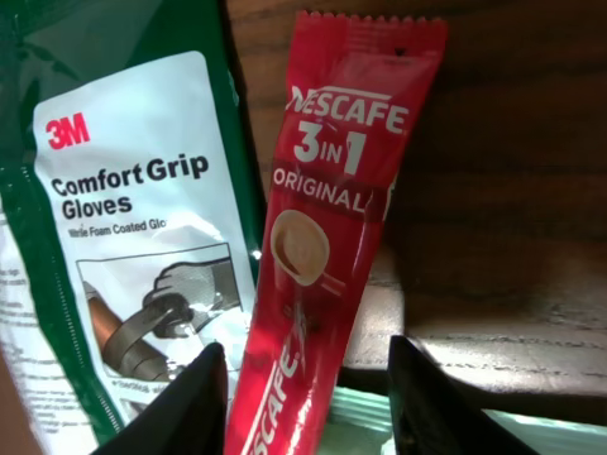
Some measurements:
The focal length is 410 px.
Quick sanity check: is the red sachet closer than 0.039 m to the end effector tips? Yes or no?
no

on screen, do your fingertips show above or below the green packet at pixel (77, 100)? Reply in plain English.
In the picture, the fingertips are below the green packet at pixel (77, 100).

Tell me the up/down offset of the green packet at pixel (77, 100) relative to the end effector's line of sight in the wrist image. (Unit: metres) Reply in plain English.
The end-effector-frame vertical offset from the gripper line to the green packet at pixel (77, 100) comes out to 0.056 m up.

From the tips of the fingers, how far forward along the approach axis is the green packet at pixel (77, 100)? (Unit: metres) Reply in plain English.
Depth-wise, along the approach, the green packet at pixel (77, 100) lies in front of the fingers by 0.041 m.

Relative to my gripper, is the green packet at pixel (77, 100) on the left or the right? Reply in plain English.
In this image, the green packet at pixel (77, 100) sits on the gripper's left.

